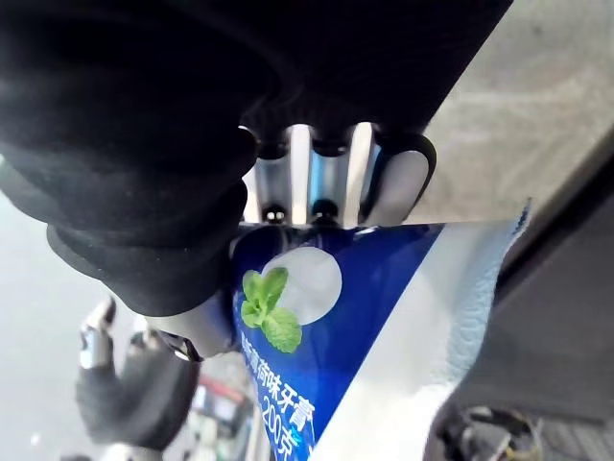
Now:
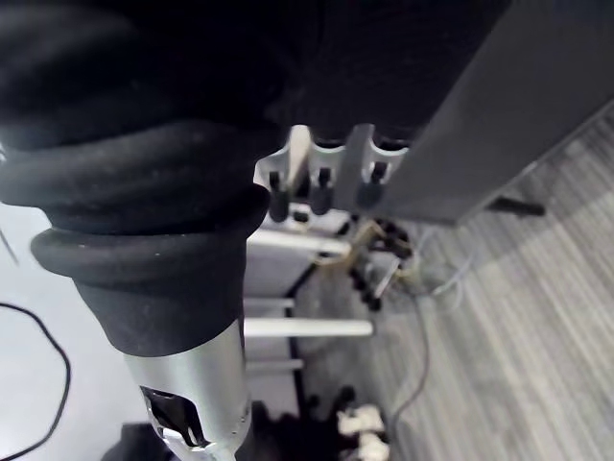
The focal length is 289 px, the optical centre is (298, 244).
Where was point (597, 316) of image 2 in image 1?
out of view
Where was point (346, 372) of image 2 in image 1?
out of view
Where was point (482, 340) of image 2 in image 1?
out of view
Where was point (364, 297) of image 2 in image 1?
out of view
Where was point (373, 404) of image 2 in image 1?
out of view
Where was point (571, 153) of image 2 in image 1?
out of view
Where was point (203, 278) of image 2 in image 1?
on the gripper
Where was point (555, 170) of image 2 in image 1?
out of view
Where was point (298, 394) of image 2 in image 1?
out of view
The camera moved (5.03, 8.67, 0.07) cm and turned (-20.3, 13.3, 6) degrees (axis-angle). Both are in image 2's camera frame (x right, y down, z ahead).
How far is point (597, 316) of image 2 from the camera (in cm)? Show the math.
In image 1: out of view, so can't triangulate
Depth by eye ≈ 54.3 cm
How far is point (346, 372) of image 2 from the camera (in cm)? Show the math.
In image 1: out of view, so can't triangulate
Depth by eye ≈ 130.7 cm
